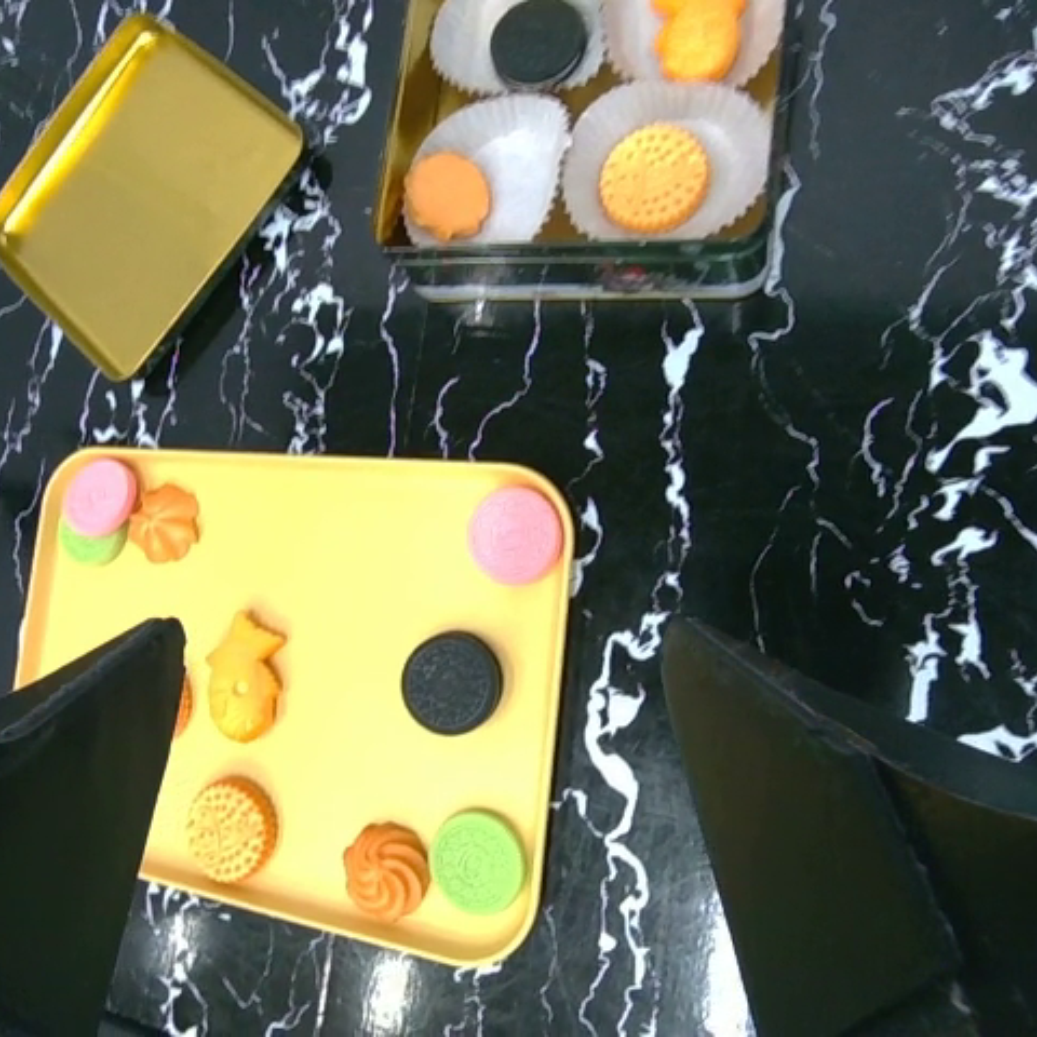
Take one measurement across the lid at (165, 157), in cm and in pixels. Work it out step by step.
Real size ≈ 18.1 cm
Opposite edges: (48, 316), (231, 69)
Size in pixels = sqrt((231 - 48)^2 + (316 - 69)^2) = 307 px
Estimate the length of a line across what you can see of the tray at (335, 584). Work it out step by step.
Real size ≈ 22.3 cm
Opposite edges: (266, 915), (310, 457)
Size in pixels = sqrt((310 - 266)^2 + (915 - 457)^2) = 460 px
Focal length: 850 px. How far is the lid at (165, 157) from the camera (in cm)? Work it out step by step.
Depth = focal length * real size / size in pixels = 850 * 18.1 / 307 = 50.1 cm
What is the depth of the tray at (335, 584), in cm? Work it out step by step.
Depth = focal length * real size / size in pixels = 850 * 22.3 / 460 = 41.2 cm
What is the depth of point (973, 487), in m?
0.329
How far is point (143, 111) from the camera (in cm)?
51.2
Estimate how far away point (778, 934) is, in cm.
10.1
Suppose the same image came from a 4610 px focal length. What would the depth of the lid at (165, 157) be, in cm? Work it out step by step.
Depth = focal length * real size / size in pixels = 4610 * 18.1 / 307 = 271.8 cm
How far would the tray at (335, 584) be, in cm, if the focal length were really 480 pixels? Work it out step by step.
Depth = focal length * real size / size in pixels = 480 * 22.3 / 460 = 23.3 cm
